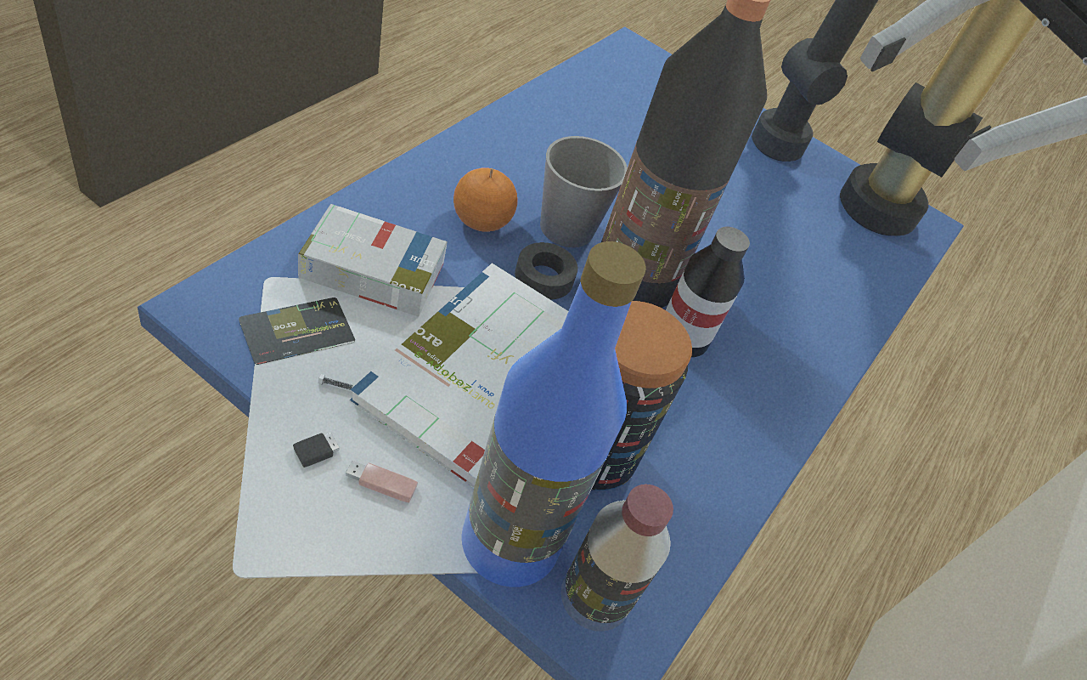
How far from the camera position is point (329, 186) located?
6.518 feet

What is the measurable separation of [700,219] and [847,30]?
1.150ft

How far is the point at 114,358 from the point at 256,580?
0.514m

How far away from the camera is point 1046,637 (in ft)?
2.885

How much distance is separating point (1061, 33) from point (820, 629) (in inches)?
48.49

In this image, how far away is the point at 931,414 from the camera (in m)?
1.920

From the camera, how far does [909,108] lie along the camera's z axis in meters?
0.934

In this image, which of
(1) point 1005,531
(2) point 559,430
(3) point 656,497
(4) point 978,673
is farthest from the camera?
(1) point 1005,531

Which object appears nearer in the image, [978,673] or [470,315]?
[470,315]

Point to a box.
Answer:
(372, 259)

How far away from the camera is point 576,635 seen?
0.632 m

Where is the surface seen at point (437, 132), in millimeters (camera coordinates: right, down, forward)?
(-264, -519, 2194)

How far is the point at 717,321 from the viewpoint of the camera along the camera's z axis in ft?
2.613

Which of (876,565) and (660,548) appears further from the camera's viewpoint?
(876,565)

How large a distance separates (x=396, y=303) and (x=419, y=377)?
0.090 m

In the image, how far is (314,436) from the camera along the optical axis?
2.236 feet

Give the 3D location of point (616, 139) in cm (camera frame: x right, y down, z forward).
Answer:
(8.6, -23.5, 103.1)

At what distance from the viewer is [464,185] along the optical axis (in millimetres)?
847
